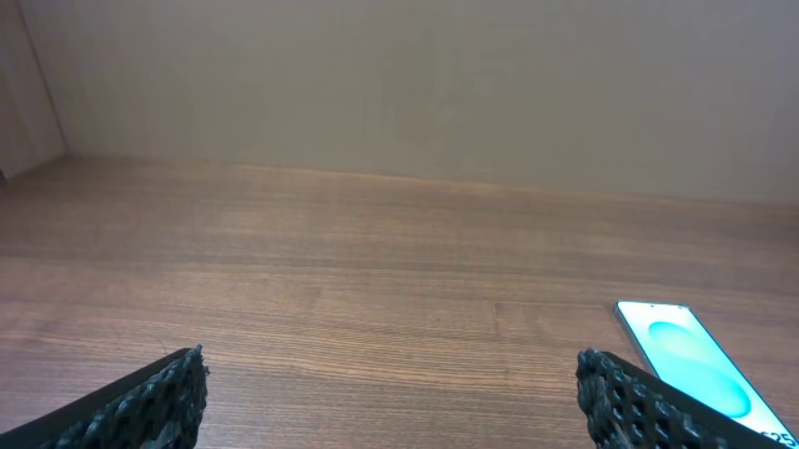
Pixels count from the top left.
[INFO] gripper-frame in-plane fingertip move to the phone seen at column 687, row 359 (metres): 0.23 right, then 0.17 down
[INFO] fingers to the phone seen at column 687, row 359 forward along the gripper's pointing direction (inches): 7
